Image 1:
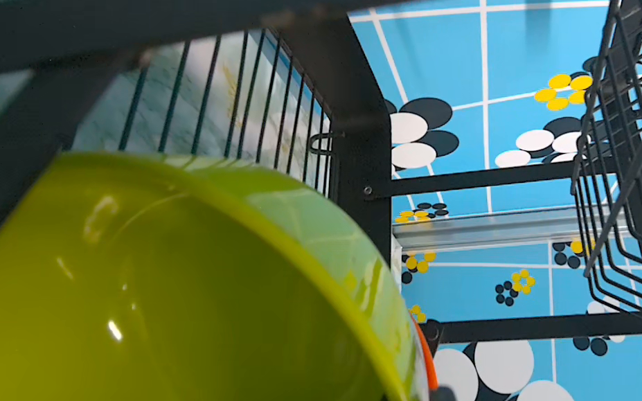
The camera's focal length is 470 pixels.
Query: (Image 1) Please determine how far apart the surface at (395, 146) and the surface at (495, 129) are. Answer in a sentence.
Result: That's roughly 0.110 m.
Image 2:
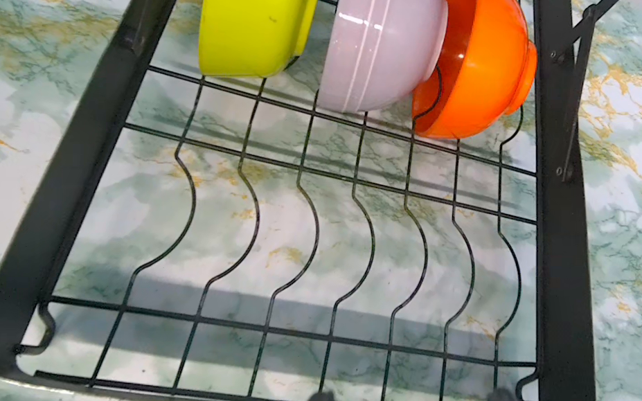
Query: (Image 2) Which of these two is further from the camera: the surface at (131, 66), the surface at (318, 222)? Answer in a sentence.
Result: The farther one is the surface at (318, 222).
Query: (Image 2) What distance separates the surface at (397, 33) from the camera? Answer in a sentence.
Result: Its depth is about 0.245 m.
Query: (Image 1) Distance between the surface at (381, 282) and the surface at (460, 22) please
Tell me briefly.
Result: Around 0.310 m.
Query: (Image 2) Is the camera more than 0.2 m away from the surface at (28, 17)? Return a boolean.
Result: True
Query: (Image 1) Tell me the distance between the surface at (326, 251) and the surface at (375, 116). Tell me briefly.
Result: Straight line: 0.293 m.
